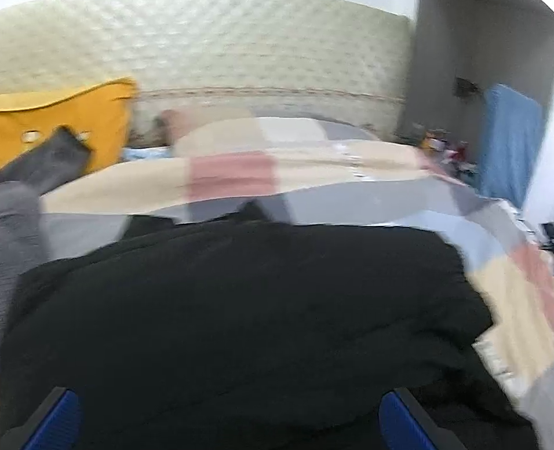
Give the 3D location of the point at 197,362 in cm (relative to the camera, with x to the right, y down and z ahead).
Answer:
(-4.5, 7.8, 18.9)

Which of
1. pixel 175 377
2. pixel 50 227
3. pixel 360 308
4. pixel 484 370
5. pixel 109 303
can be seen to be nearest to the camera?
pixel 175 377

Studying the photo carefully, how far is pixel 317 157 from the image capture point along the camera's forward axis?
32.39 inches

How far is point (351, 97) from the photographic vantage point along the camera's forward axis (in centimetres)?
118.4

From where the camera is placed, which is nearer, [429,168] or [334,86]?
[429,168]

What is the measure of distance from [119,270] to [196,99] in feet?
2.943

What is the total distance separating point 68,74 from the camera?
83.4 cm

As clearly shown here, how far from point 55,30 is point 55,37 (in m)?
0.021

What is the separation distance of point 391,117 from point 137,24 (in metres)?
0.939

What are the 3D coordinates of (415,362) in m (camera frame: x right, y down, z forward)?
(0.112, 0.103, 0.251)

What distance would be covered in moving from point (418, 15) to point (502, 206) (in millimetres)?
809

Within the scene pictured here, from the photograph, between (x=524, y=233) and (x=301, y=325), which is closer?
(x=301, y=325)

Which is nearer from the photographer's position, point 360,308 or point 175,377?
point 175,377

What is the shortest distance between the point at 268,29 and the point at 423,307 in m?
0.998

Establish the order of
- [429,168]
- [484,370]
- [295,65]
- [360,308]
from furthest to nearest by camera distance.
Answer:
[295,65] → [429,168] → [484,370] → [360,308]

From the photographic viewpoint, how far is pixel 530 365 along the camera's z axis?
1.263ft

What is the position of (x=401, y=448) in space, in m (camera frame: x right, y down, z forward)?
(0.040, 0.064, 0.087)

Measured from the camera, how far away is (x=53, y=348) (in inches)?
7.17

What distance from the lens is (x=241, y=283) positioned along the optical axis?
0.227 meters

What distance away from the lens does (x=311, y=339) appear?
21.8cm

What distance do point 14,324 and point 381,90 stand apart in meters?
1.300

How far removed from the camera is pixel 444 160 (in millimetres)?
1415

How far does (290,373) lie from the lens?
20.4 cm
